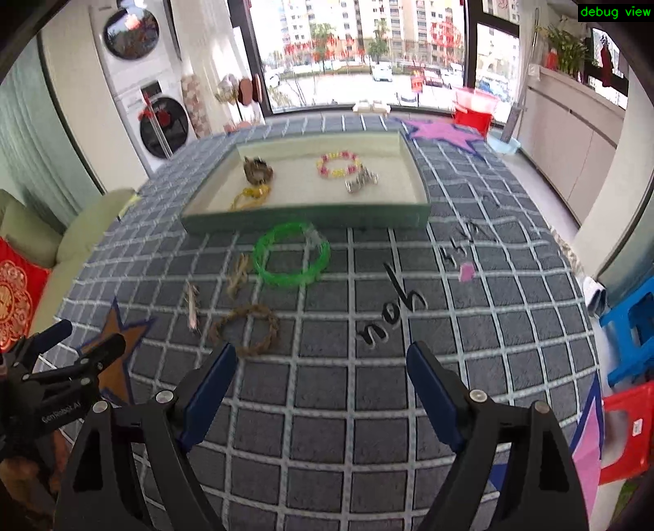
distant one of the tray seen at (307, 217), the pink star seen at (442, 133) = the pink star
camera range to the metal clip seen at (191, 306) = 219 mm
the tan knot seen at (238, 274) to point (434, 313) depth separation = 47 mm
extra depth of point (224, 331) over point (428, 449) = 76 mm
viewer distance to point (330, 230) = 267 mm
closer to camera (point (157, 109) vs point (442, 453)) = point (442, 453)
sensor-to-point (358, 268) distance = 231 mm
